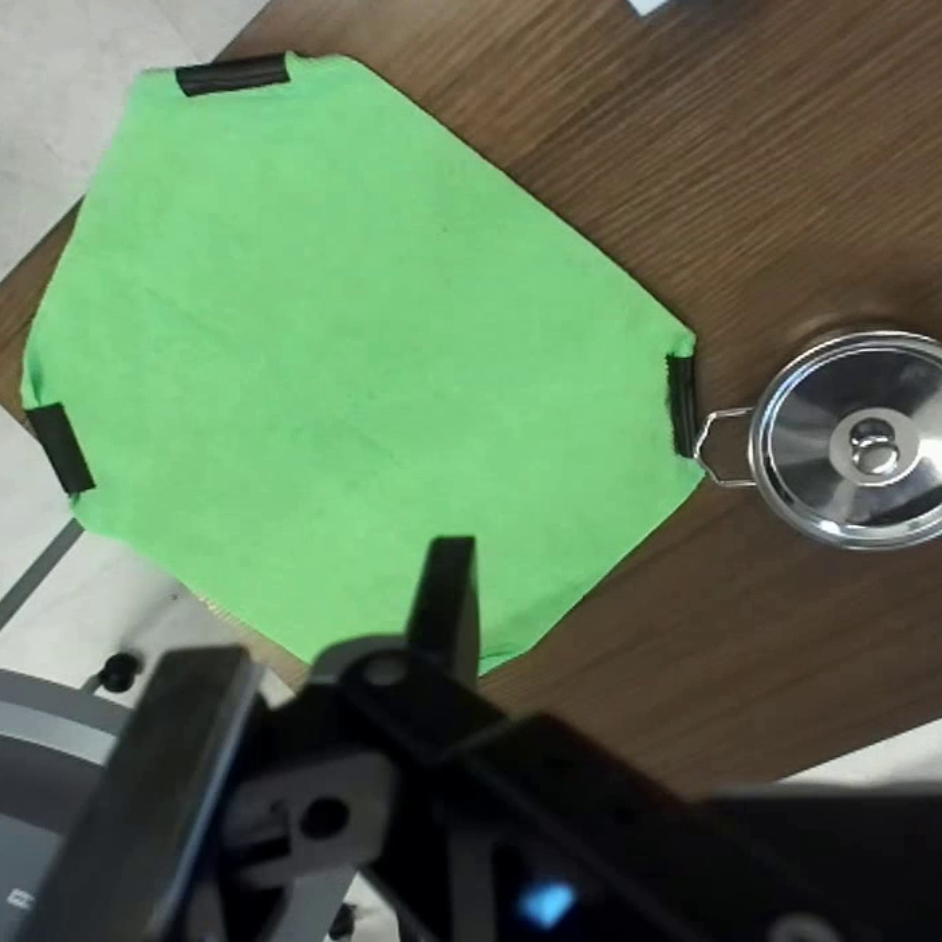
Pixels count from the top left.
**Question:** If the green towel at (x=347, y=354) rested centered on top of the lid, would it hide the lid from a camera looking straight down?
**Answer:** yes

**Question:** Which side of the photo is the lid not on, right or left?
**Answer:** left

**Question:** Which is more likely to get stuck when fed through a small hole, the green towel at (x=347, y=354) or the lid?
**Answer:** the green towel

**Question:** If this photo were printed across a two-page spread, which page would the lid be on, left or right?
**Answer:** right

